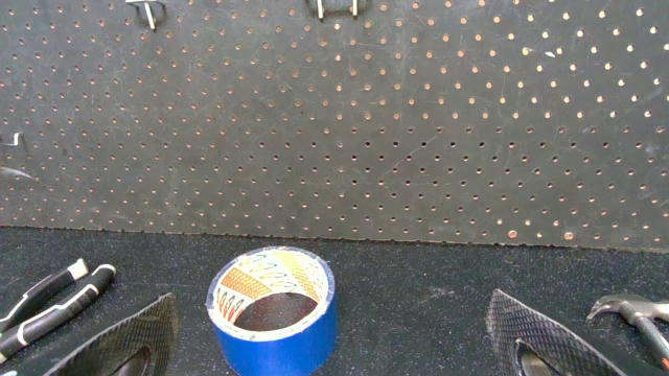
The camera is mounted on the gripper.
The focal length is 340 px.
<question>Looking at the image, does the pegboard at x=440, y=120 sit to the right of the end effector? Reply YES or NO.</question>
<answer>YES</answer>
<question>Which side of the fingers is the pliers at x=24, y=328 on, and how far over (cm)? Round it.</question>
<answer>left 25 cm</answer>
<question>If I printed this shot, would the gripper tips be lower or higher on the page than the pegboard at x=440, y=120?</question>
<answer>lower</answer>
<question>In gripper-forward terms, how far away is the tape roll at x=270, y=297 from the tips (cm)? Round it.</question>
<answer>15 cm</answer>
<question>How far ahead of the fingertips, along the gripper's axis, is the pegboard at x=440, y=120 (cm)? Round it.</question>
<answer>23 cm</answer>
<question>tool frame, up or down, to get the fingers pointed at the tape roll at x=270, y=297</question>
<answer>down</answer>
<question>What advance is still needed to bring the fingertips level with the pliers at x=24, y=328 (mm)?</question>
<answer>111 mm</answer>
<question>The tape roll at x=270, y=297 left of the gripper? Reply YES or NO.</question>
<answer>YES</answer>
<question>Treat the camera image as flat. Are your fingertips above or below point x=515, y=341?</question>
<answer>above</answer>
